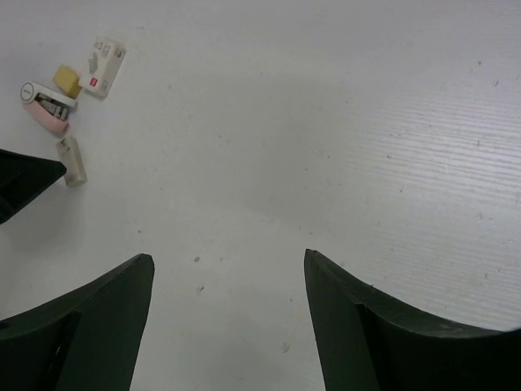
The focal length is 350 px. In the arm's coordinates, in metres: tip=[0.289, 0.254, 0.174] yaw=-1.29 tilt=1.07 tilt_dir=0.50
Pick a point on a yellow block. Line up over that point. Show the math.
Yellow block: pixel (65, 78)
Where the gripper would land: (304, 262)
Offset right in the picture ≈ -0.252 m
Offset up in the picture ≈ 0.206 m
Picture right, in the arm's axes = (cos(yaw), sin(yaw)) = (cos(-1.29), sin(-1.29)) = (0.277, -0.961)
Picture up, in the arm's axes = (-sin(yaw), cos(yaw)) = (0.961, 0.277)
Move = offset right × picture right + offset up × picture up = -0.252 × (0.277, -0.961) + 0.206 × (0.961, 0.277) = (0.128, 0.299) m
New position = tip + move = (0.289, 0.254) + (0.128, 0.299) = (0.417, 0.553) m
Distance to move = √(0.128² + 0.299²) = 0.325 m
Lined up to begin with (within 0.02 m)? 0.325 ≥ 0.02, so no
